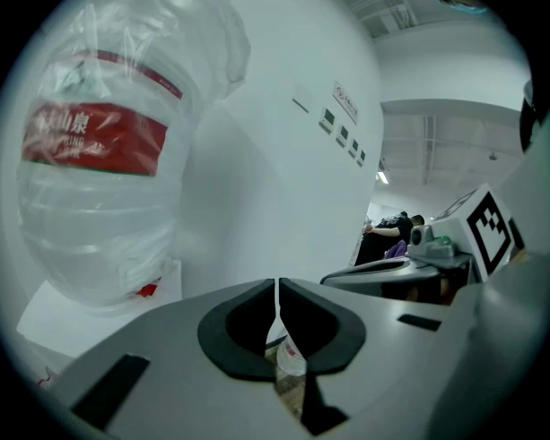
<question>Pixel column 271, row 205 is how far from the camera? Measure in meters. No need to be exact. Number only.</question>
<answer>0.42</answer>
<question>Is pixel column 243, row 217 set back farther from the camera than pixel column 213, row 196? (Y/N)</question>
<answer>Y</answer>
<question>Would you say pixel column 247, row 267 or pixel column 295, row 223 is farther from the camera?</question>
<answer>pixel column 295, row 223</answer>
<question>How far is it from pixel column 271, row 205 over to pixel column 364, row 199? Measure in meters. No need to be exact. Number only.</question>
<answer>0.76</answer>
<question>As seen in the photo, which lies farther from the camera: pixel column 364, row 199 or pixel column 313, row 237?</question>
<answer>pixel column 364, row 199</answer>
